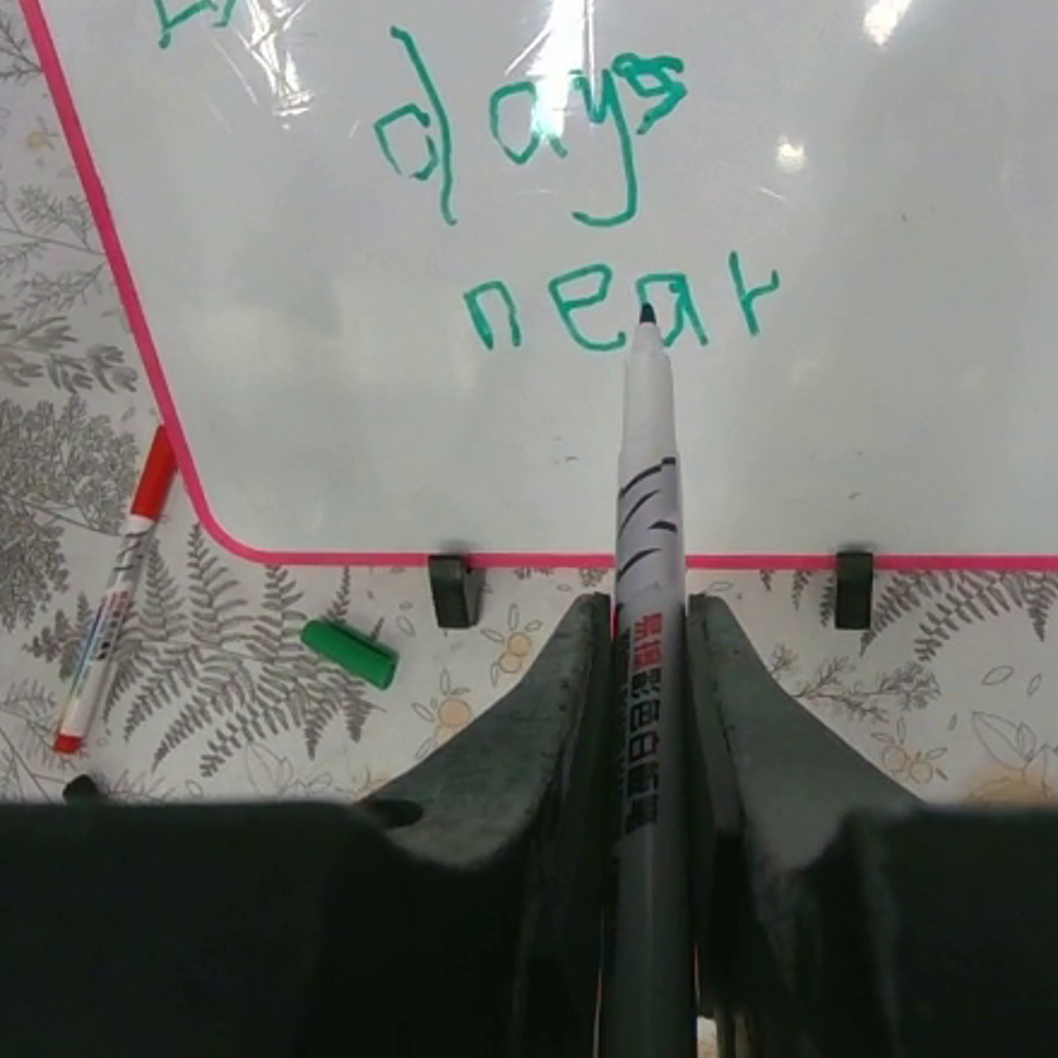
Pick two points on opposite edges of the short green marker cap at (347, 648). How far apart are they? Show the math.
True size ≈ 4.2 cm
Endpoints: (305, 625), (394, 674)
Size in the image = √((394 - 305)² + (674 - 625)²) = 102 px
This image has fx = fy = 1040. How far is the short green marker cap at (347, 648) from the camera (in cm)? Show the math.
Distance from the camera = focal length · true size / size in the image = 1040 · 4.2 / 102 = 42.8 cm
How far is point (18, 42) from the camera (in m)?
0.53
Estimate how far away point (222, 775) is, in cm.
41.4
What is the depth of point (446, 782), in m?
0.08
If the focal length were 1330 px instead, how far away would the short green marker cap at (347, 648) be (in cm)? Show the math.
Distance from the camera = focal length · true size / size in the image = 1330 · 4.2 / 102 = 54.8 cm
